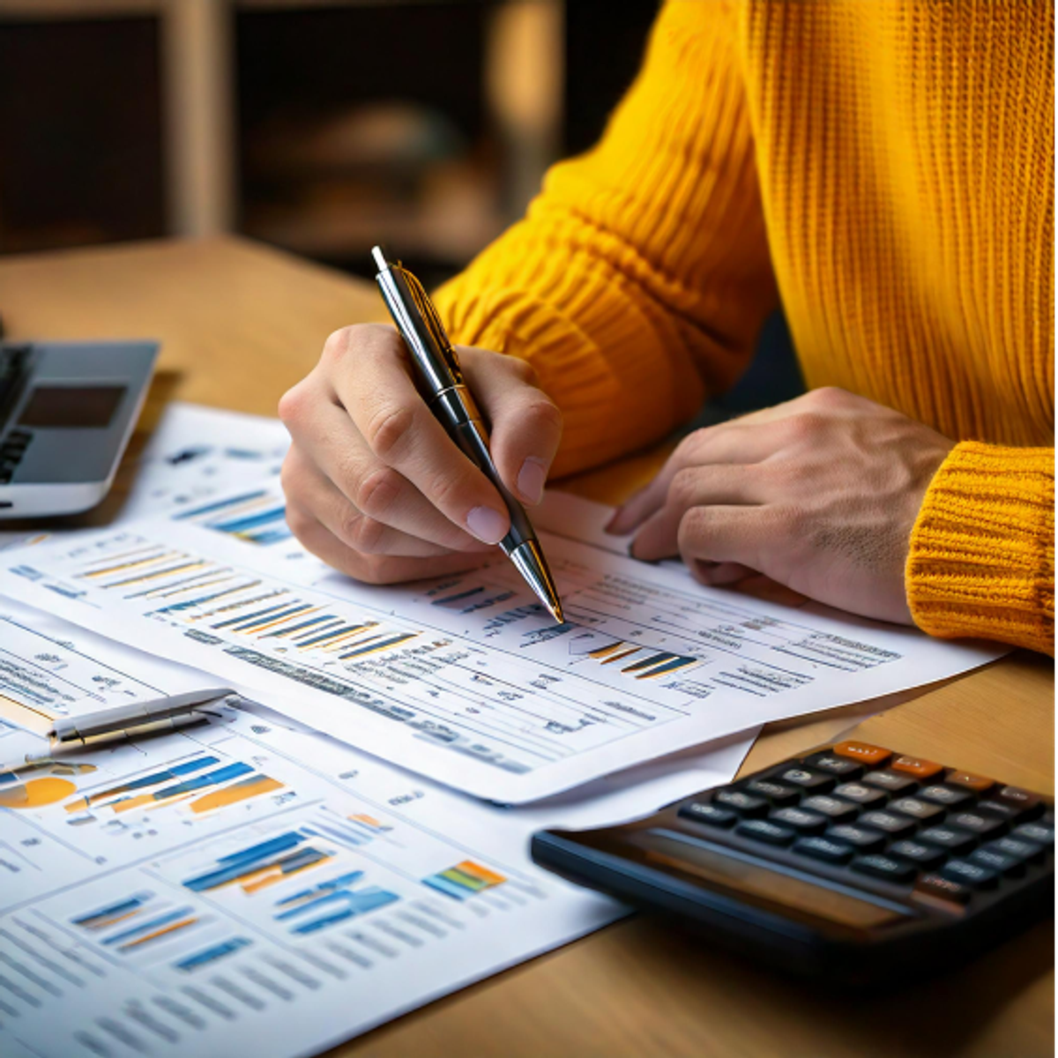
The distance from the camera to the pen held in hand seen at <460, 414> comes out to 22.5 inches.
In terms of distance to the camera, between the pen clip seen at <430, 321> and point <915, 150> the larger belongs to point <915, 150>.
Between point <368, 692> and point <691, 100>, the one lying at greater depth is point <691, 100>.
Measured in 3D, the distance from the pen held in hand seen at <460, 414> to the pen clip seen at <430, 321> is 1.6 inches.
The segment joining point <915, 150> and point <177, 518> has a length of 11.5 inches.
Point <177, 518> has a depth from the camera of 26.0 inches.
Straight-line distance, point <691, 100> to point <368, 692>: 14.1 inches.
